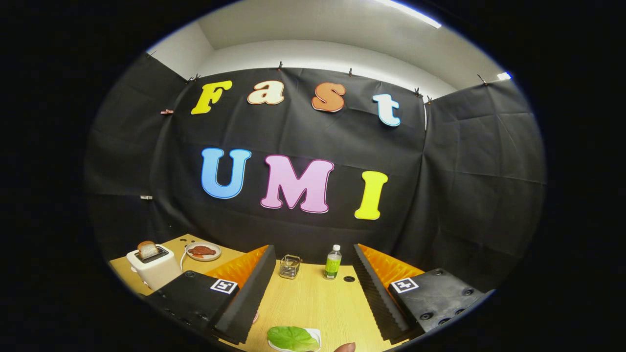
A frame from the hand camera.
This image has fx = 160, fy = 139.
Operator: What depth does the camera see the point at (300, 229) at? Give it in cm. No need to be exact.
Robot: It's about 80 cm away.
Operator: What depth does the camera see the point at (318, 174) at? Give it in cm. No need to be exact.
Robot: It's about 80 cm away.
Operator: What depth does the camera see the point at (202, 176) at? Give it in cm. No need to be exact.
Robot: It's about 78 cm away.
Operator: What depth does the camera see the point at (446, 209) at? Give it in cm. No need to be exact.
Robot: It's about 68 cm away.
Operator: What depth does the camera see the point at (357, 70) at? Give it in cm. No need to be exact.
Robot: It's about 87 cm away.
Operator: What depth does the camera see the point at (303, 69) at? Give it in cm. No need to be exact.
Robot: It's about 80 cm away.
